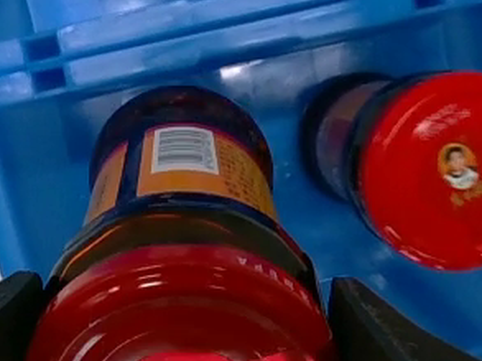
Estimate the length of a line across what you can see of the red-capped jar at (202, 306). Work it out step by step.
Actual span ≈ 6.0 cm
Edge pixels: (59, 262), (333, 347)
Span in the image = √((333 - 59)² + (347 - 262)²) = 287 px
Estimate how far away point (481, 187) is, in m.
0.21
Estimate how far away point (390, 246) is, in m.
0.21
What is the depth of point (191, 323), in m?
0.12
